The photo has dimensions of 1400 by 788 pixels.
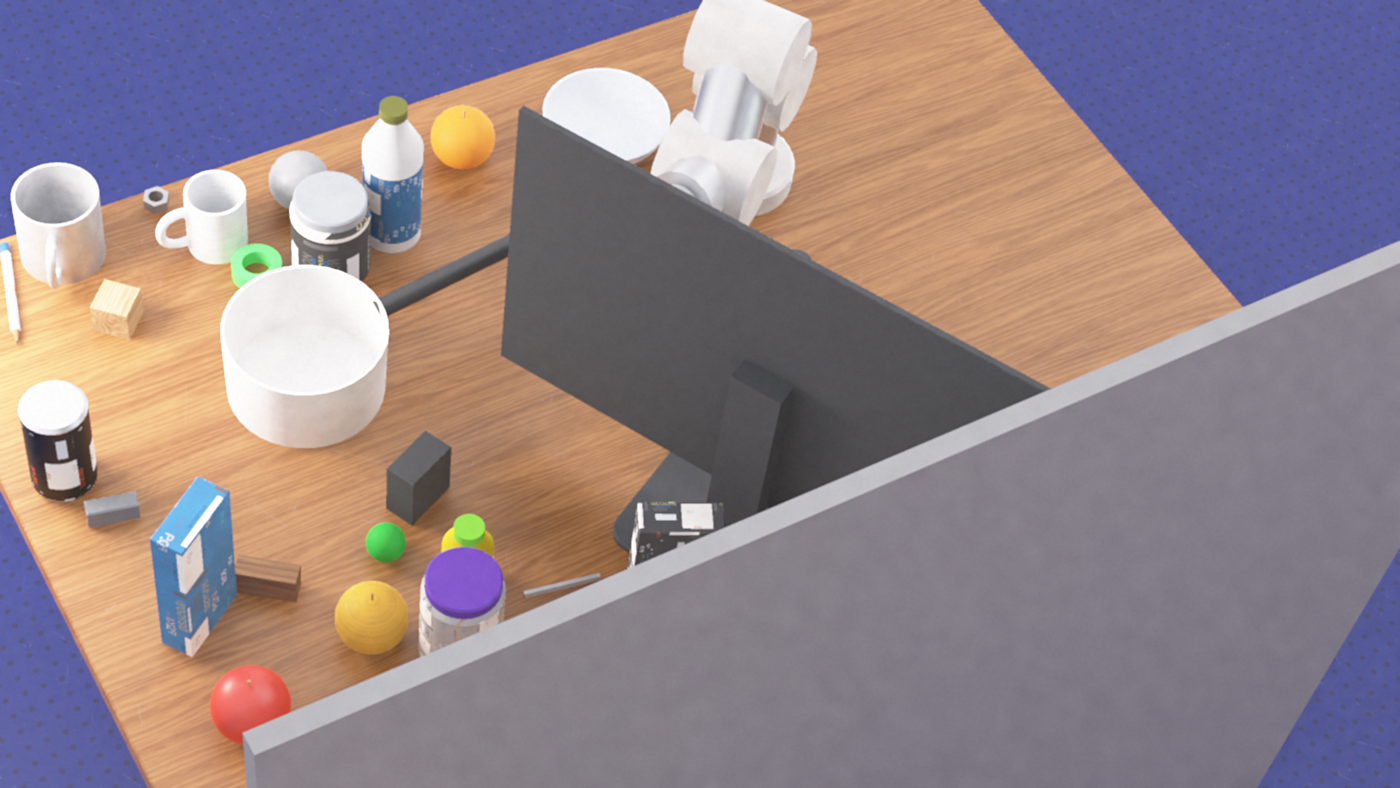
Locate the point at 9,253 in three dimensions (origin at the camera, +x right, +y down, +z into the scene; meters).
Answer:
(-0.744, -0.151, 2.680)

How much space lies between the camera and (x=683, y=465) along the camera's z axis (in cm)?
260.1

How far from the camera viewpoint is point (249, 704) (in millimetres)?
2311

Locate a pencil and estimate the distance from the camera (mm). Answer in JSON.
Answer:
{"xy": [10, 290], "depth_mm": 2646}

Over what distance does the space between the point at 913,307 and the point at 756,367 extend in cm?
47.9

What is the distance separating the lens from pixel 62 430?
2.410 metres

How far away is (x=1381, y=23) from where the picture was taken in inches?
161.58

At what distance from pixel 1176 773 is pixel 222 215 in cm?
129.0

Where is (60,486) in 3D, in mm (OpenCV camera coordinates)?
(-637, 92, 2477)

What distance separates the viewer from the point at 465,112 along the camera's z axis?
9.173ft

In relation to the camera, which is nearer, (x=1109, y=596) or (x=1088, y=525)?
(x=1088, y=525)

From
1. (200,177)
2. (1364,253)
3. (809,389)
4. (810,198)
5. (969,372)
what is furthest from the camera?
(1364,253)

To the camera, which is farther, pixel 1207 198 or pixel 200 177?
pixel 1207 198

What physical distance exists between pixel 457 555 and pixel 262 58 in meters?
1.626

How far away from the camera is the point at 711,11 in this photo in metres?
2.608

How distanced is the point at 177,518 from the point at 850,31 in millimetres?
1146

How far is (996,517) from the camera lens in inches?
83.18

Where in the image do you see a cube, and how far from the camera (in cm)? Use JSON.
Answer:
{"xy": [117, 309], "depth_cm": 260.6}

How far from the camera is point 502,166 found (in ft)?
9.324
